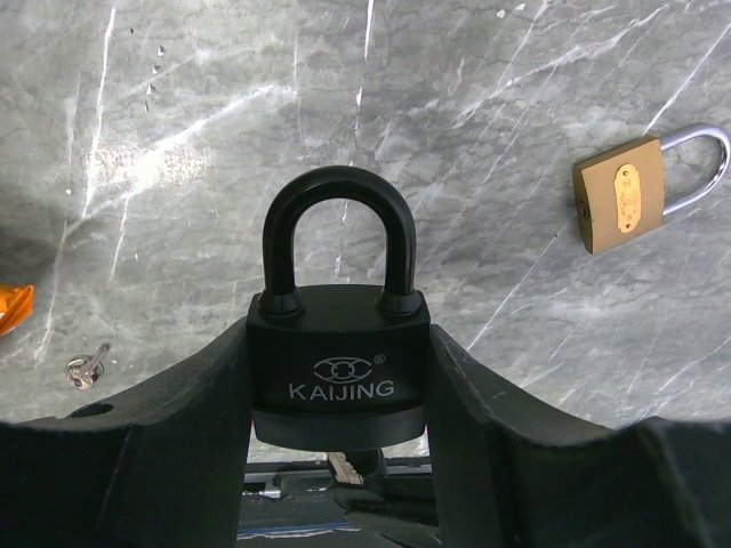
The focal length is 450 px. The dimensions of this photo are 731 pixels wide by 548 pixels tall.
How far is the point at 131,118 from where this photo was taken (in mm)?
232

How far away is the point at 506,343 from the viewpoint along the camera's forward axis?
0.36m

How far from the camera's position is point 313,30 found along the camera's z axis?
22.4 centimetres

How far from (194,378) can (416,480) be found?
0.13 m

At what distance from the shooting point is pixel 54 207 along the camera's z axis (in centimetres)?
25.0

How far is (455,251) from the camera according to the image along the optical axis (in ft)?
1.01

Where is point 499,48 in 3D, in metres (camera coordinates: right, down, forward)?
(0.074, -0.124, 0.241)

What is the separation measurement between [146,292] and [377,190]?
22.4 cm

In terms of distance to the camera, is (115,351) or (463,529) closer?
(463,529)

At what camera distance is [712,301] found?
37.2 cm

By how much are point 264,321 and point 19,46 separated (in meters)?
0.20

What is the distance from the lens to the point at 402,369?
13.2 centimetres

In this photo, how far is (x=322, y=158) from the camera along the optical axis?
259 mm

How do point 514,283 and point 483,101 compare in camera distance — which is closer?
point 483,101

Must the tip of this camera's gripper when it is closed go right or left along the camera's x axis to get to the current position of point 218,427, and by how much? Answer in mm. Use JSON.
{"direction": "left", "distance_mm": 26}

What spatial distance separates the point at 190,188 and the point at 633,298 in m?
0.34

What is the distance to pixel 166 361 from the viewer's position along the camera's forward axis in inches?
12.58

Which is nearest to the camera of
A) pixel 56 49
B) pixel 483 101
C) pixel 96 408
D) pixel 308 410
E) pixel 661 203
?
pixel 96 408

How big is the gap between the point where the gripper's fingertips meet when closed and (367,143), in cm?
14.5

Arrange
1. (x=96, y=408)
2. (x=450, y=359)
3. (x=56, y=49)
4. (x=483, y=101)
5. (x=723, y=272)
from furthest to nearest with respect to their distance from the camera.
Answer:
(x=723, y=272), (x=483, y=101), (x=56, y=49), (x=450, y=359), (x=96, y=408)

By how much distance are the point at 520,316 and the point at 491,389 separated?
0.909 feet

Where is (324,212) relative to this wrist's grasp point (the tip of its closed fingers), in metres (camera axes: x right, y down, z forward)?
(-0.018, -0.057, 0.128)

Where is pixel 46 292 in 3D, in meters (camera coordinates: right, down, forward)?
(-0.199, 0.010, 0.277)

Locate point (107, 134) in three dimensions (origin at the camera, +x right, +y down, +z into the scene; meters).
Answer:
(-0.136, -0.076, 0.235)

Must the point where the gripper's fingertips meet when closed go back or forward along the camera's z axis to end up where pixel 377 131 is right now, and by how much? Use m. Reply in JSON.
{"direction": "forward", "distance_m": 0.106}

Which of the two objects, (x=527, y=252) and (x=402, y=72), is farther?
(x=527, y=252)

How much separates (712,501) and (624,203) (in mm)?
299
